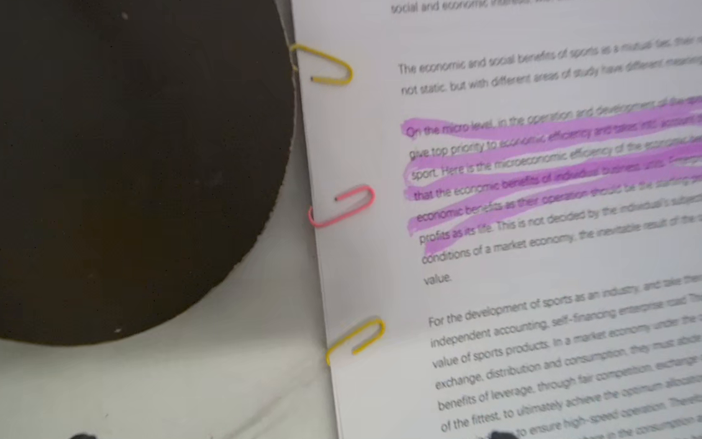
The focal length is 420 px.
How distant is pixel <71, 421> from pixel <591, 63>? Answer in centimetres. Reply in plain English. About 19.4 centimeters, straight-line.
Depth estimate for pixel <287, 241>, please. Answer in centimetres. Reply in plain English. I'd say 12.7 centimeters.
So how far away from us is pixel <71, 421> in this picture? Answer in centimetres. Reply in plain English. Looks like 11.1 centimeters.
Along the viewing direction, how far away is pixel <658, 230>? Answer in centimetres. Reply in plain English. It's 15.9 centimeters away.
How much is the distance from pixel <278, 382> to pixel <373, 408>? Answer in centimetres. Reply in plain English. It comes to 3.1 centimeters.
